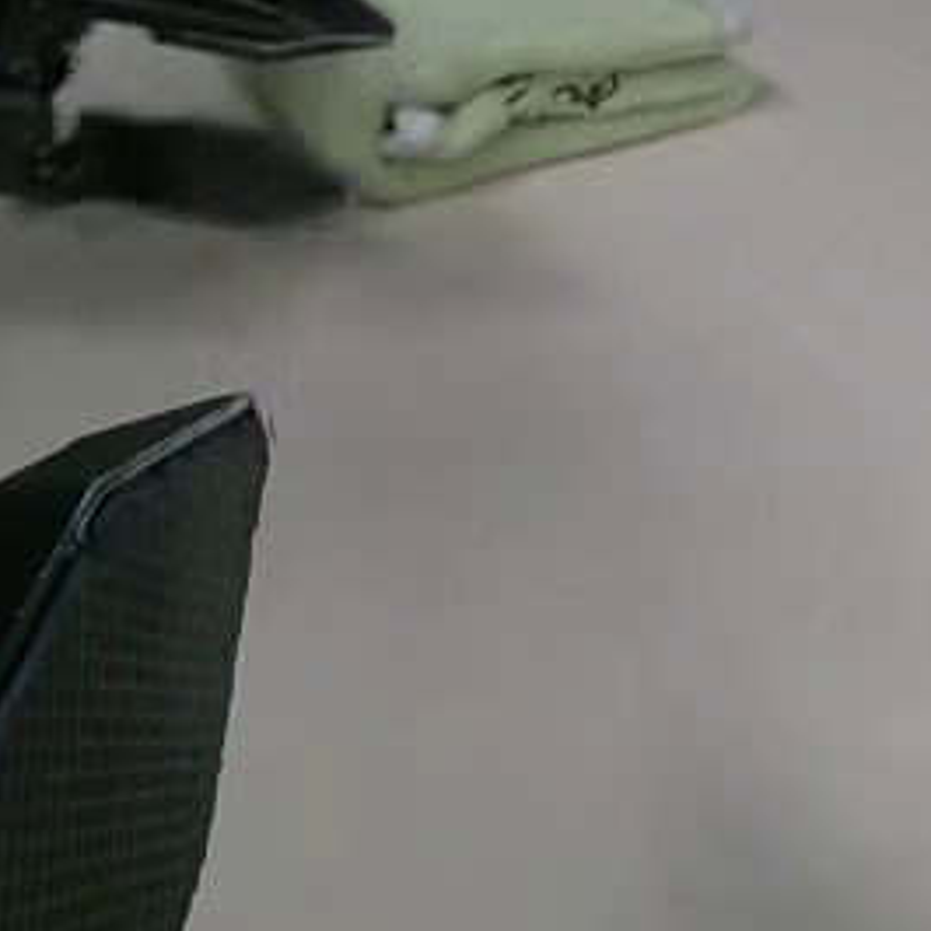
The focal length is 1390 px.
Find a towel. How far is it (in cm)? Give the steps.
Location: (551, 47)
Opposite edges: (252, 93), (728, 6)
Size in the image = sqrt((728 - 252)^2 + (93 - 6)^2) = 484 px
Actual size ≈ 16.4 cm
Distance from the camera = focal length * actual size / size in the image = 1390 * 16.4 / 484 = 47.1 cm
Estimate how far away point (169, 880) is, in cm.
7.7
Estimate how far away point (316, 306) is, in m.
0.370
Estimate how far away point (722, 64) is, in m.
0.494
